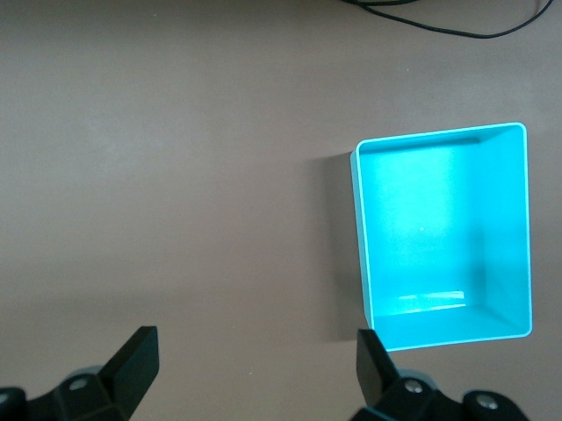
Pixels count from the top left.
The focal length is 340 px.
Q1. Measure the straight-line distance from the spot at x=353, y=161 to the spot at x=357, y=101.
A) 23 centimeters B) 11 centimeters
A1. B

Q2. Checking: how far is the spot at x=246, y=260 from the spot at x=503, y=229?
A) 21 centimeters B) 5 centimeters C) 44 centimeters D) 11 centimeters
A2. C

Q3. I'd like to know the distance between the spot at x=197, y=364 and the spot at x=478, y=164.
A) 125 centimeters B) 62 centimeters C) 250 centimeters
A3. B

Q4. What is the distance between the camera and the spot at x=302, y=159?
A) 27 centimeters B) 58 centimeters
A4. B

